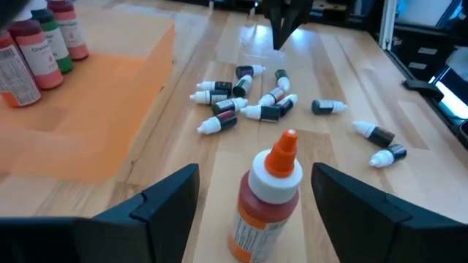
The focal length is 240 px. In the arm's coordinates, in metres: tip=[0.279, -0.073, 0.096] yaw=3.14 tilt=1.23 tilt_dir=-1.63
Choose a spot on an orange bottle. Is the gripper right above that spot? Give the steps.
Orange bottle: at (267, 199)
Where the gripper would land: (245, 210)
Offset right in the image ≈ 0.009 m
Offset up in the image ≈ 0.000 m
Image right, in the arm's axes = (cos(yaw), sin(yaw)) = (cos(3.14), sin(3.14)) = (-1.000, 0.002)
Image up, in the arm's axes = (-sin(yaw), cos(yaw)) = (-0.002, -1.000)
Move = offset right × image right + offset up × image up = 0.009 × (-1.000, 0.002) + 0.000 × (-0.002, -1.000) = (-0.009, 0.000) m
New position = tip + move = (0.279, -0.073) + (-0.009, 0.000) = (0.270, -0.073) m
Length of the move = √((-0.009)² + 0.000²) = 0.009 m
Lined up (within 0.02 m)? 0.009 < 0.02, so yes
